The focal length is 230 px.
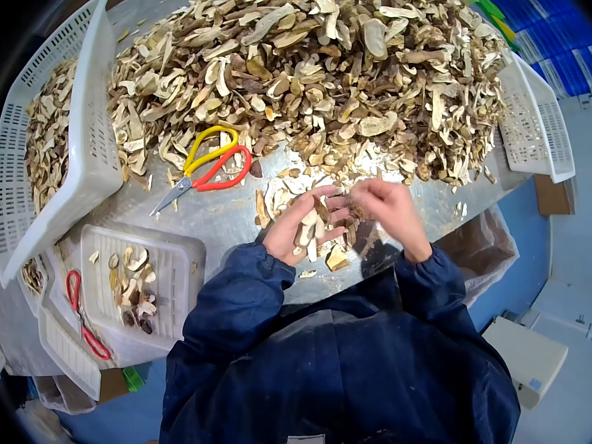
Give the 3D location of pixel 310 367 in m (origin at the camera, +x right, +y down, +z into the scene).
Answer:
(0.012, 0.150, 0.201)

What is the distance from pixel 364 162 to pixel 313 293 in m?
0.26

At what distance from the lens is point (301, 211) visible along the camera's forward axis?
12.46 inches

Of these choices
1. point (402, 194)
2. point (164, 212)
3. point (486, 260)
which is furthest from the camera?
point (486, 260)

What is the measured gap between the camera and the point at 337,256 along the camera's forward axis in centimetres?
38.7

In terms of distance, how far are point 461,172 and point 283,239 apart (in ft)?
1.40

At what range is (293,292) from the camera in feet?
1.28

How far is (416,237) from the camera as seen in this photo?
27.9 centimetres

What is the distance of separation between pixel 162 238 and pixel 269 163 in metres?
0.23

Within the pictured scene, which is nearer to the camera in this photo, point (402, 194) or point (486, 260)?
point (402, 194)

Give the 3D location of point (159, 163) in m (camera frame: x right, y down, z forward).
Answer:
(-0.246, -0.108, 0.347)

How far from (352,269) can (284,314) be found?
148mm

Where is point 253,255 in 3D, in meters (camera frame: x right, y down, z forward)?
(-0.058, 0.045, 0.304)

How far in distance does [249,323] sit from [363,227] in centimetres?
25.4

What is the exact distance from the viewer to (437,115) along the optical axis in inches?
11.68

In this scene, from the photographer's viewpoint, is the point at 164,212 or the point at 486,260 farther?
the point at 486,260

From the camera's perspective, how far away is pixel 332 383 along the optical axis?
181 millimetres

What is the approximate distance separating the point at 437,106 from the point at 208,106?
36.4 cm

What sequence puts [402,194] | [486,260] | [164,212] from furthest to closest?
[486,260]
[164,212]
[402,194]

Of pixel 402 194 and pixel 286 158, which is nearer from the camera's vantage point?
pixel 402 194

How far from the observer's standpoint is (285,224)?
0.31 m

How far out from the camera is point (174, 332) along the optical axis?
35.8cm

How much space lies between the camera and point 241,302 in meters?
0.30
